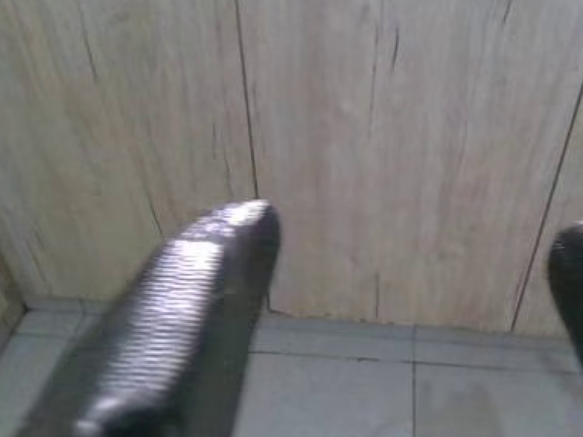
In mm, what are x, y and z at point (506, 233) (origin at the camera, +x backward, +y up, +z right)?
(-835, -22, 297)

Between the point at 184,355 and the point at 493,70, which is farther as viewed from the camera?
the point at 493,70

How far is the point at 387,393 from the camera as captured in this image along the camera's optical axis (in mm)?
941

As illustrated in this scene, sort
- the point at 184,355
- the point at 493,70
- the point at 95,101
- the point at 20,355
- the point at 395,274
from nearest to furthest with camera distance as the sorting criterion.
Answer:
the point at 184,355 → the point at 493,70 → the point at 95,101 → the point at 395,274 → the point at 20,355

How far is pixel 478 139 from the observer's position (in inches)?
28.74

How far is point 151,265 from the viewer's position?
0.08 m

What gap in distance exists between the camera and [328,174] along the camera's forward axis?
0.81 meters

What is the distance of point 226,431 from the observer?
0.08 meters

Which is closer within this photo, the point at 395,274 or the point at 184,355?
the point at 184,355

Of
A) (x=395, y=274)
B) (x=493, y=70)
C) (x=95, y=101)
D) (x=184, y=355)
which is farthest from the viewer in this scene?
(x=395, y=274)

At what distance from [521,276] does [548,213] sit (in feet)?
0.43

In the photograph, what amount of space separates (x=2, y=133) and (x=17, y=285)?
323 millimetres

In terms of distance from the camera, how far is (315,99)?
0.74m

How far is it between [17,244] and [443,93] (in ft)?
2.32

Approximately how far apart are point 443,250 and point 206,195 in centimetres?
34.4

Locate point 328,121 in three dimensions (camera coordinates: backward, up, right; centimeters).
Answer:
(-75.4, 11.9, 4.5)

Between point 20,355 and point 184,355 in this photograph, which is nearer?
point 184,355

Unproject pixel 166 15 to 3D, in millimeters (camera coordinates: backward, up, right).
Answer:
(-696, 225, -137)

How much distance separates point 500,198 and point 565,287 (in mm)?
736

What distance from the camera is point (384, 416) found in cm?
91.9

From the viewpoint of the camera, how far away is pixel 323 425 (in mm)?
921

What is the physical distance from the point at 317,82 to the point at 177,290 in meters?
0.67

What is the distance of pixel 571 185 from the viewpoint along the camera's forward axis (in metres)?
0.75
